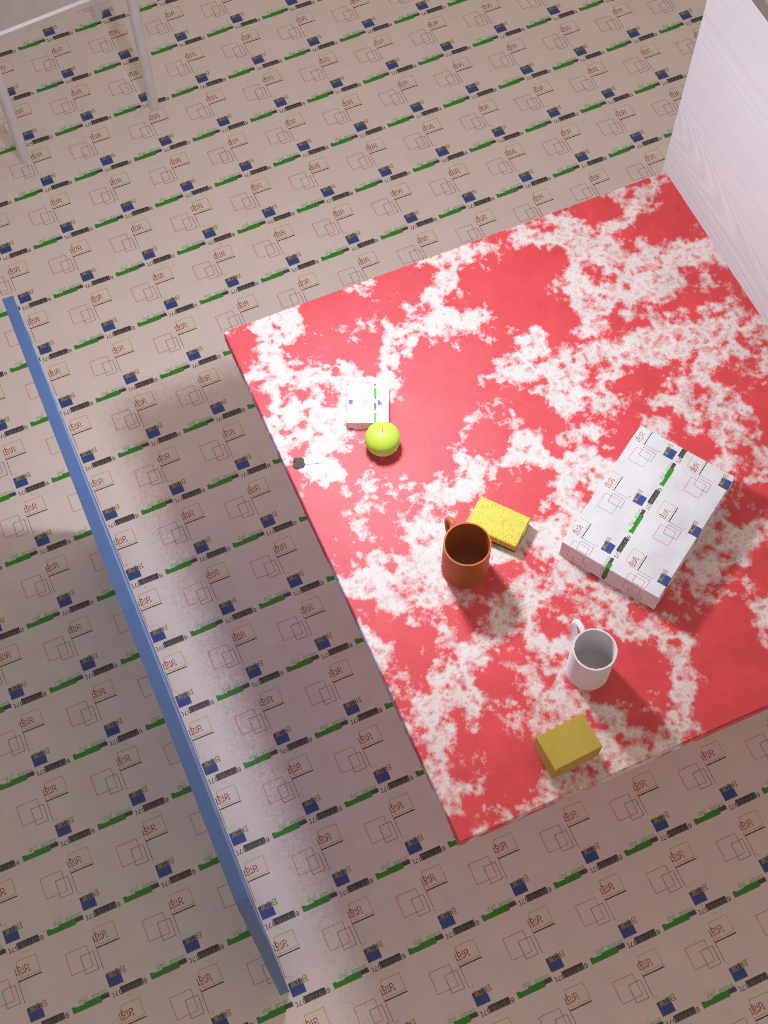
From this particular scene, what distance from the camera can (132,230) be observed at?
377.4cm

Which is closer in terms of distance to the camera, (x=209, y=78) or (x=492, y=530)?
(x=492, y=530)

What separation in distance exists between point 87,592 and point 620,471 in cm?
132.8

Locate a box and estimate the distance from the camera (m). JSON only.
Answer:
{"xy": [366, 404], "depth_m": 2.757}

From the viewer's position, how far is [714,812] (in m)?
3.097

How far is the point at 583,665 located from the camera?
2.445 meters

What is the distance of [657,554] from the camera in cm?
258.6

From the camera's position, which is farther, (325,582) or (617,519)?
(325,582)

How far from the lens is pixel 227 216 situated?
3794mm

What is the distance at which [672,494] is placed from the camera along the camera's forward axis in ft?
8.657

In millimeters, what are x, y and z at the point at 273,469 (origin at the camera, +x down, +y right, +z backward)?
(-102, -265, -3464)

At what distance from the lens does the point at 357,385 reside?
277.6cm

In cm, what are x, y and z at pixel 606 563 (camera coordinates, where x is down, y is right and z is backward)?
(9.2, 39.8, -257.9)

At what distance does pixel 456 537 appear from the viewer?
2.607 m

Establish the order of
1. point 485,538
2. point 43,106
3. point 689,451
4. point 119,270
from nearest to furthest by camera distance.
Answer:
point 485,538
point 689,451
point 119,270
point 43,106

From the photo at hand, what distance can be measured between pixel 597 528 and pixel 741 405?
0.423m

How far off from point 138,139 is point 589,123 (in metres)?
1.226

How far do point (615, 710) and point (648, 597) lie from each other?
0.212 metres
